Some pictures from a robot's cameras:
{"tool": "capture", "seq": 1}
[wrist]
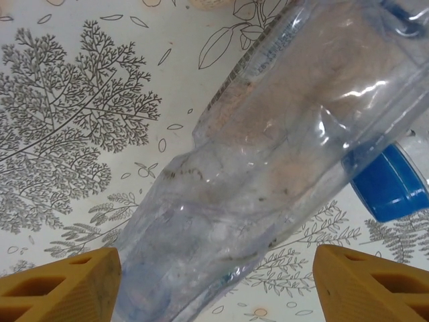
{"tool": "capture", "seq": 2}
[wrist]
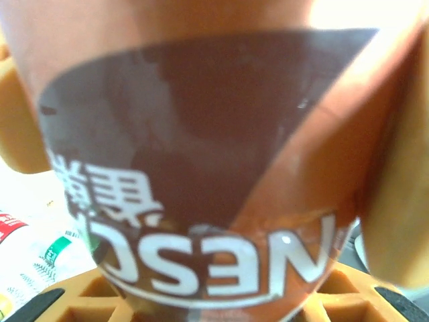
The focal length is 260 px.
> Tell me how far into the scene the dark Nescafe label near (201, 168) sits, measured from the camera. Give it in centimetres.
~4.4 centimeters.
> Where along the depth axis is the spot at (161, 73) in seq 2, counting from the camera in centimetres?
~4.0 centimeters.
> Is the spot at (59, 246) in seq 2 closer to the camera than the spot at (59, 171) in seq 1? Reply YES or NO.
NO.
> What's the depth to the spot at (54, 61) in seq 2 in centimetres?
~4.3 centimeters.
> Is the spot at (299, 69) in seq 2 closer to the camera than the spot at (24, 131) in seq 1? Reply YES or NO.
YES.
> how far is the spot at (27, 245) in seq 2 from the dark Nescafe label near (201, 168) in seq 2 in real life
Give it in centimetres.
~39.1 centimeters.
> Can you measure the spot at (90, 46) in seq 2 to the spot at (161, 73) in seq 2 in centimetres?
~1.2 centimeters.
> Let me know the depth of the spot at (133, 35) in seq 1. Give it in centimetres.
~11.3 centimeters.
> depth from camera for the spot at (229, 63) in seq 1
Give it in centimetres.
~11.3 centimeters.
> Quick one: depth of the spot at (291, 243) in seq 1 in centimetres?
~15.1 centimeters.
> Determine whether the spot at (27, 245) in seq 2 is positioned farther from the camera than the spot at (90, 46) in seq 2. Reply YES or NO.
YES.
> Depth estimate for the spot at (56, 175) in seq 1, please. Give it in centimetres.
~15.1 centimeters.
